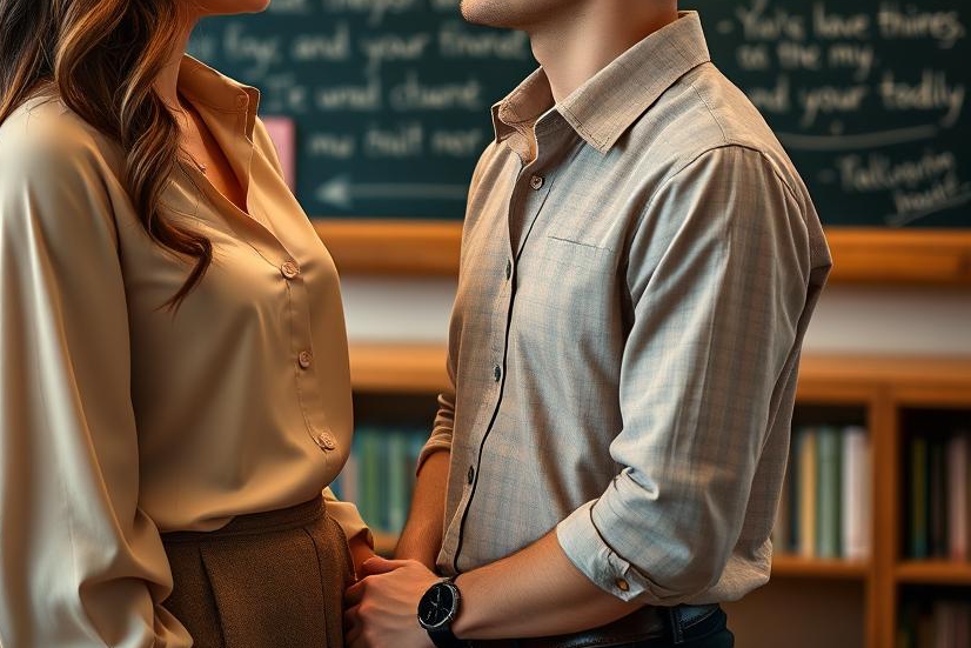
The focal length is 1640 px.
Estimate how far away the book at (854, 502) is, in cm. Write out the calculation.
Endpoints: (856, 426), (856, 559)
Actual span ~ 25.1 cm
Apparent span = 559 - 426 = 133 px
Distance from the camera = focal length * actual span / apparent span = 1640 * 25.1 / 133 = 309.5 cm
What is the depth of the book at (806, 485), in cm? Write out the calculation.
Endpoints: (807, 428), (806, 558)
Actual span ~ 24.5 cm
Apparent span = sqrt((807 - 806)**2 + (558 - 428)**2) = 130 px
Distance from the camera = focal length * actual span / apparent span = 1640 * 24.5 / 130 = 309.1 cm
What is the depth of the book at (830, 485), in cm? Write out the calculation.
Endpoints: (829, 427), (828, 558)
Actual span ~ 24.8 cm
Apparent span = sqrt((829 - 828)**2 + (558 - 427)**2) = 131 px
Distance from the camera = focal length * actual span / apparent span = 1640 * 24.8 / 131 = 310.5 cm
